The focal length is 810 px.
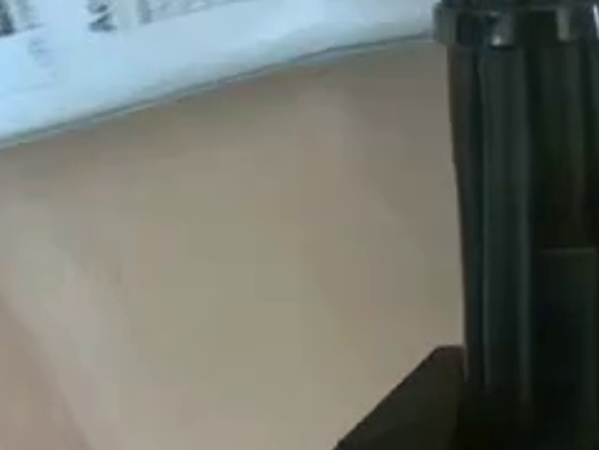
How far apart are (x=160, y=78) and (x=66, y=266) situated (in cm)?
4.1

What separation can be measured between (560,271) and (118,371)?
0.266 feet

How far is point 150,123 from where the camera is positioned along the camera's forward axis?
5.00 inches

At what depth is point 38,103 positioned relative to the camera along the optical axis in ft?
0.35

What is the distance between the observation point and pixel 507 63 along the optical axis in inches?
2.77

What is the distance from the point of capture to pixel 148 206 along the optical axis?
0.423ft

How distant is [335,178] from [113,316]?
4.0 cm

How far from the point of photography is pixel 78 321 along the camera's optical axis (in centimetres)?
13.3

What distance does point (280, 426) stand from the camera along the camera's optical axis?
131mm

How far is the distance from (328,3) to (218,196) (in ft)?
0.12

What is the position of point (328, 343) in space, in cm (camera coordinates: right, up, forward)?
(0.5, -1.8, 12.8)

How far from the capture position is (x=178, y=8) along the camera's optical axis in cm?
10.3

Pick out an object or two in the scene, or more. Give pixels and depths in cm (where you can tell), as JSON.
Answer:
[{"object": "thin tie", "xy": [532, 23]}, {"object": "stretch", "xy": [537, 311], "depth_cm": 7.5}]

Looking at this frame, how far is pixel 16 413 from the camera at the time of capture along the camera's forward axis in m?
0.14

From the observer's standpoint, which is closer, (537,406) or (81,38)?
(537,406)

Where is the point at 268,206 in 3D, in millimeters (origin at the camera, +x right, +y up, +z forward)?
(-4, 3, 126)

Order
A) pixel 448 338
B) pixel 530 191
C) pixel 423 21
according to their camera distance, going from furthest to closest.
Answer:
pixel 448 338, pixel 423 21, pixel 530 191

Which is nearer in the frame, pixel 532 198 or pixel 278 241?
pixel 532 198
